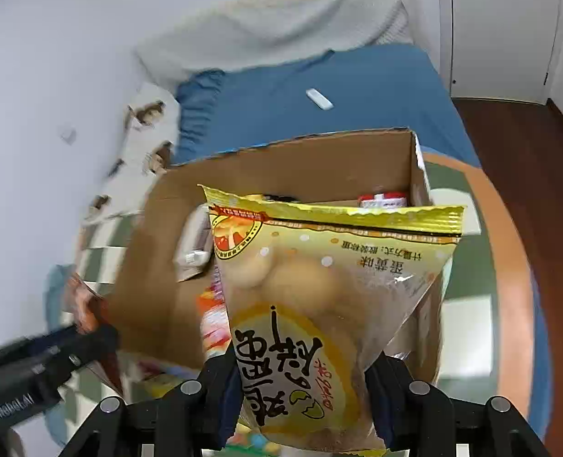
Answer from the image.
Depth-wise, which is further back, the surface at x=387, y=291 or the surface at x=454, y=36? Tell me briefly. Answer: It would be the surface at x=454, y=36.
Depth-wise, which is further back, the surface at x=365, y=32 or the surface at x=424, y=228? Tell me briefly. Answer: It would be the surface at x=365, y=32.
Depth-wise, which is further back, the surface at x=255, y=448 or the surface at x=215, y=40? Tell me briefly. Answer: It would be the surface at x=215, y=40.
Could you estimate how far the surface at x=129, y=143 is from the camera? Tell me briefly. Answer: 118.5 centimetres or so.
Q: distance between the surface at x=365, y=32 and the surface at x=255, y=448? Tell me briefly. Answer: Looks like 157.2 centimetres.
